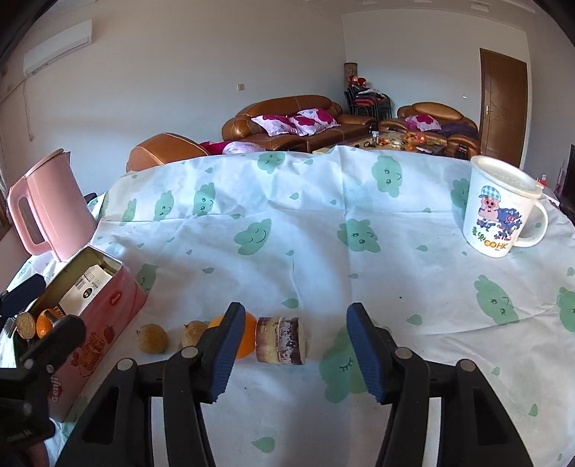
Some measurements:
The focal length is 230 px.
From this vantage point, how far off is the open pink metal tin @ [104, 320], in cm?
15.5 centimeters
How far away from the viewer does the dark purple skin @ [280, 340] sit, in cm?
12.9 centimeters
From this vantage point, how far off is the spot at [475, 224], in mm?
197 millimeters
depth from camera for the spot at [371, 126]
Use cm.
303.1 centimeters
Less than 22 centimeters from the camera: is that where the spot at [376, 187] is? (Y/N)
N
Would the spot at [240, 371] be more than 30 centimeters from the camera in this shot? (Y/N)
N
